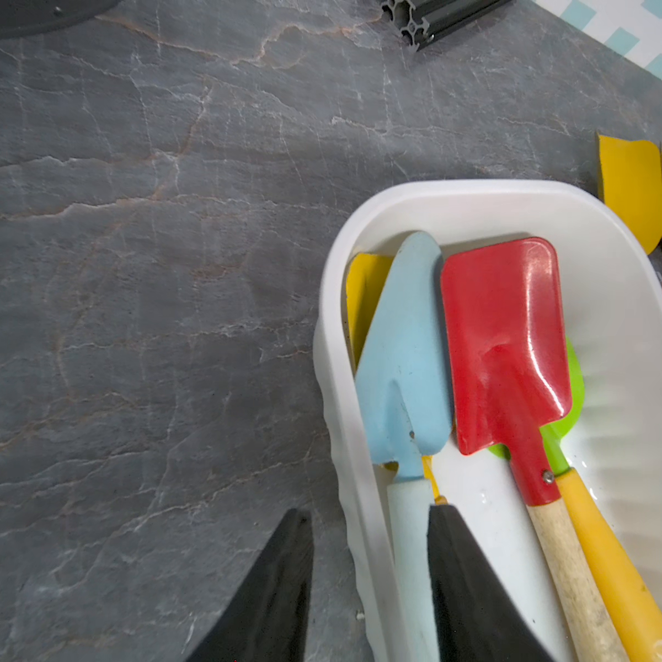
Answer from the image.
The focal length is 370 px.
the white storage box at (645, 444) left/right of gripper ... right
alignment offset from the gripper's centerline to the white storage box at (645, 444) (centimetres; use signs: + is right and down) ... (15, 5)
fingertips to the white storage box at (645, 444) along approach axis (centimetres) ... 8
